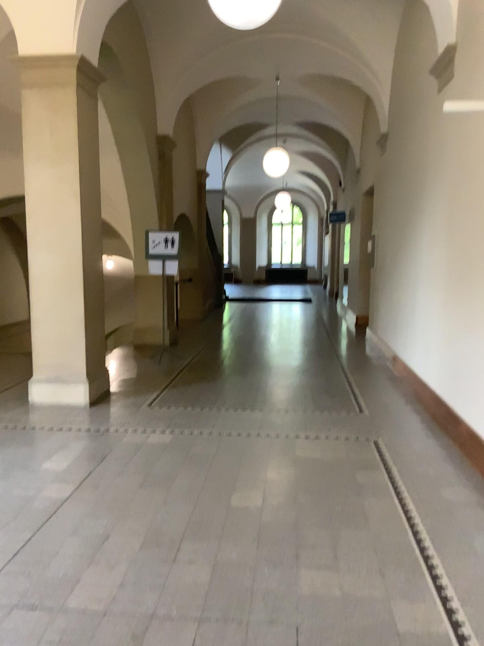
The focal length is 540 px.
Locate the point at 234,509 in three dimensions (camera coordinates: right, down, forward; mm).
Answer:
(-40, 1198, 3318)

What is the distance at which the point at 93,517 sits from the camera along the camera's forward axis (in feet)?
10.5

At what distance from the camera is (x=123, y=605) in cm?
238

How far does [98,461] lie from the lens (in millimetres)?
4078

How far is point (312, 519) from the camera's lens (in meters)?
3.20

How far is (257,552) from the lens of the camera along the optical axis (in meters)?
2.83

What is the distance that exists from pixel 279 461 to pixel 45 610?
2.13m

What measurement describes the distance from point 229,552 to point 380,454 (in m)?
1.88

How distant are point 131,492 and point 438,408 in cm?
269

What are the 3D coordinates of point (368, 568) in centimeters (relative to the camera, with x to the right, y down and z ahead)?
(64, 127, 270)

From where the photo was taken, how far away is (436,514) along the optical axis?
3277mm

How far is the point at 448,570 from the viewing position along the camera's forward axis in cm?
269

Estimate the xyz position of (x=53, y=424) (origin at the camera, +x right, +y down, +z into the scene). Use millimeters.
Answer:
(-1719, 987, 4906)

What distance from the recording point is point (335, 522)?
3180mm

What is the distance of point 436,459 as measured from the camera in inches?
163
